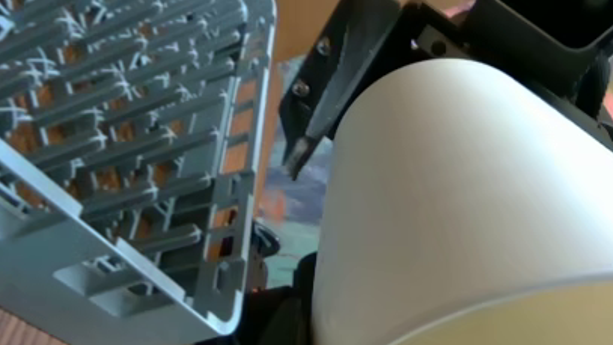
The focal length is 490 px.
**Question:** Tell me the distance from the camera to pixel <423, 30>.
**Answer:** It's roughly 19.2 centimetres from the lens.

**Question:** how far is pixel <109, 247> from pixel <193, 85> in real life
**Answer:** My estimate is 29.5 centimetres.

**Question:** If you measured from the camera, would pixel <205, 32> or pixel <458, 51> be closer?
**Answer:** Pixel <458, 51> is in front.

**Question:** camera-to-pixel <193, 85> minus camera-to-pixel <100, 21>?
**Answer:** Depth difference is 7.8 centimetres.

**Question:** If you measured straight from pixel <205, 32> to pixel <423, 30> with a ruler, what would you get?
**Answer:** Close to 42.2 centimetres.

**Question:** Which is the far one, pixel <170, 217> or pixel <109, 247>?
**Answer:** Pixel <170, 217> is the farther one.

**Question:** Please determine how far apart pixel <170, 217> and pixel <458, 51> are.
**Answer:** Just about 32.4 centimetres.

